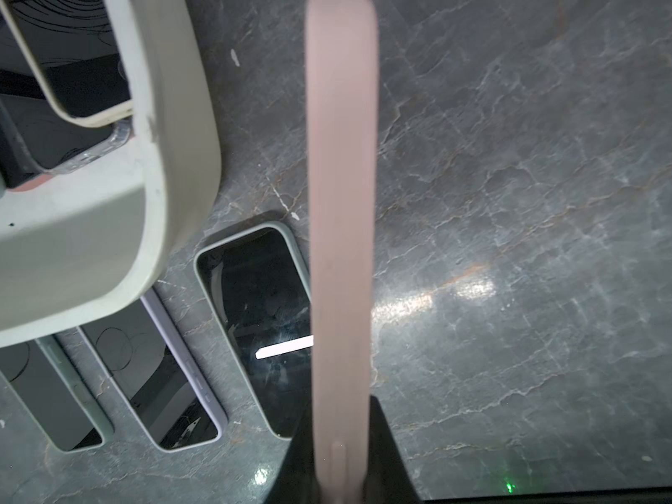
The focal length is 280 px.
what depth is the spot at pixel (504, 447) at
[centimeters] Number only. 19.6
Seen from the camera, which is farther off, the spot at pixel (75, 53) or the spot at pixel (46, 169)? spot at pixel (46, 169)
For this image, determine the depth of the spot at pixel (629, 363). [centimeters] Number only. 16.3
how far away is the spot at pixel (597, 393) from the spot at pixel (27, 127)
[centimeters] Number only. 38.0
Estimate how far from the lens the spot at pixel (597, 393) is. [centimeters] Number only. 17.2
Need depth of the spot at pixel (554, 50) from the camera. [centimeters] Number only. 13.1
the depth at the spot at pixel (27, 127) in centimeters? Number only. 17.3
